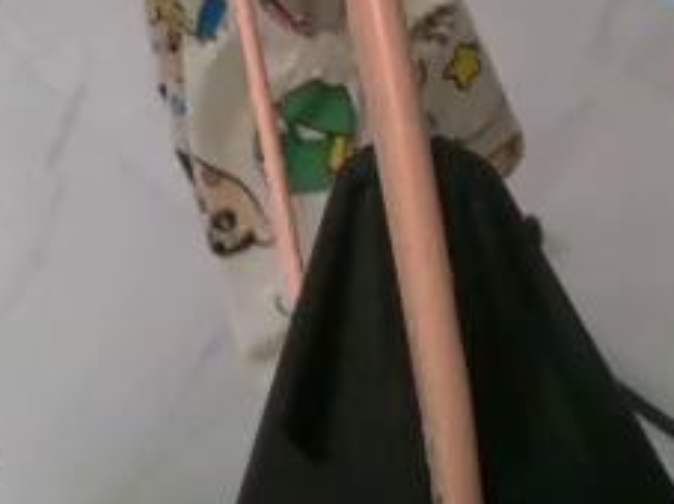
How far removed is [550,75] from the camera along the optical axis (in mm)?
1483

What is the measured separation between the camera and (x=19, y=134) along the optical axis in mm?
1564

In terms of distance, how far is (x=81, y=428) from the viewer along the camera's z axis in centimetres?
125.1

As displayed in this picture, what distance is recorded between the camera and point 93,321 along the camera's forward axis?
4.398ft

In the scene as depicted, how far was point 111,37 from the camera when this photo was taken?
167.2 centimetres

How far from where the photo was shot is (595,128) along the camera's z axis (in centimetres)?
141.0

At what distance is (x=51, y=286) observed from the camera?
54.44 inches

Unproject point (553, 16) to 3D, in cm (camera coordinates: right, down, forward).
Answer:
(35.3, -38.5, 155.3)

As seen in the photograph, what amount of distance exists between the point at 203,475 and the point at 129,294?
0.296m

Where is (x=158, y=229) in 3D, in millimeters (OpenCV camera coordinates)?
(-261, -33, 1415)

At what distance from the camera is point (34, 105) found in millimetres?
1597

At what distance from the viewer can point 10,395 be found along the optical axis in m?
1.289

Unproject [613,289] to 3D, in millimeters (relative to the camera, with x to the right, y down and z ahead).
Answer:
(359, 48, 1260)
